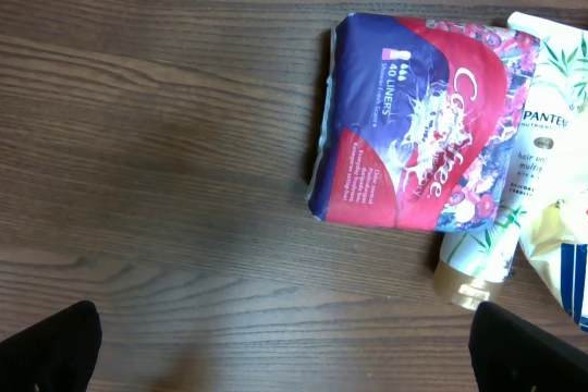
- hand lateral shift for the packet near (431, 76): 9.1 cm right
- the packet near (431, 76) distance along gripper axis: 14.8 cm
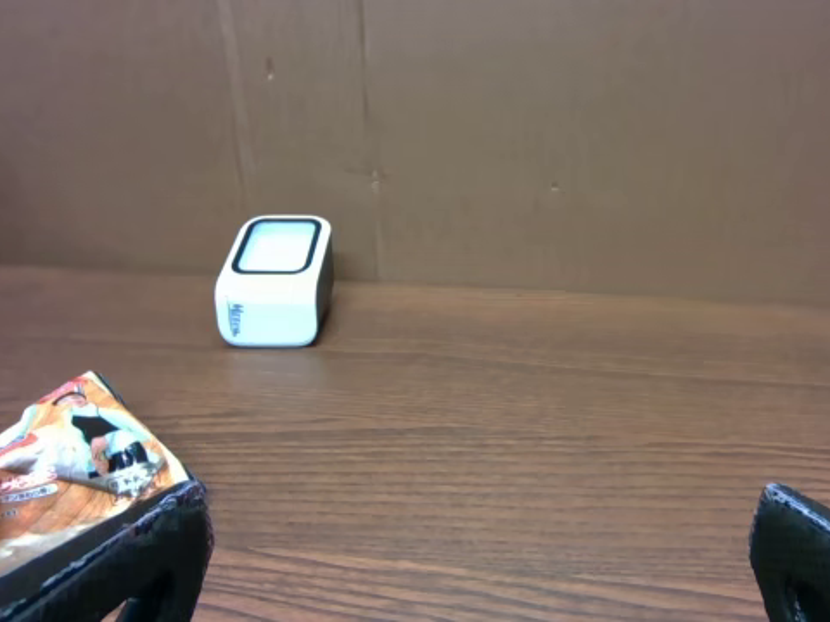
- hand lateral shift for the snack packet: 21.7 cm left
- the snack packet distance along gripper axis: 16.4 cm
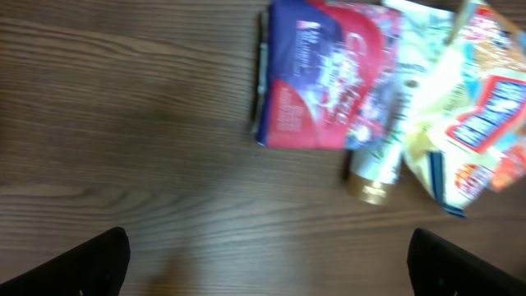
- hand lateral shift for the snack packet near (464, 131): 22.4 cm right
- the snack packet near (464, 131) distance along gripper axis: 20.3 cm
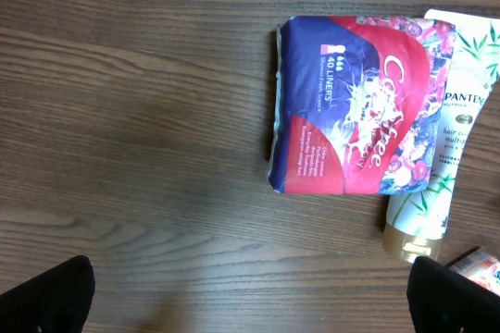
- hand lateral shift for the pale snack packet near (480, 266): 23.8 cm right
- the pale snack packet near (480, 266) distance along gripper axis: 15.6 cm
